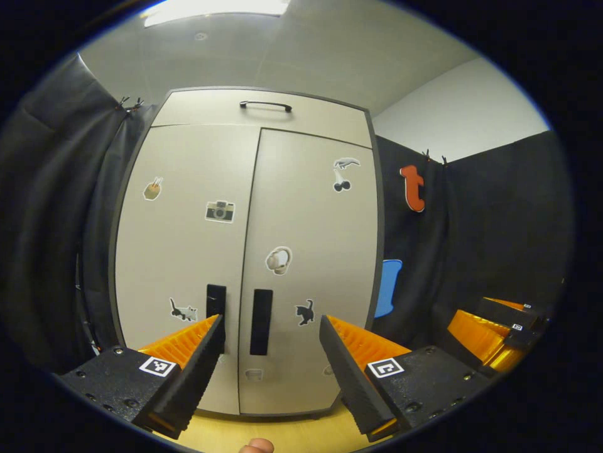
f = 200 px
> How far is point x=119, y=263 from me, looking through this camera?
It's roughly 21.3 cm from the lens.
> Estimate depth: point x=352, y=129.
Somewhere near 36.7 cm.
> Roughly how far is point x=395, y=172 from point x=117, y=183 in the actual scene?
Around 116.7 cm, point to point.
> camera to point x=395, y=172 distance pls
Somewhere near 81.7 cm.
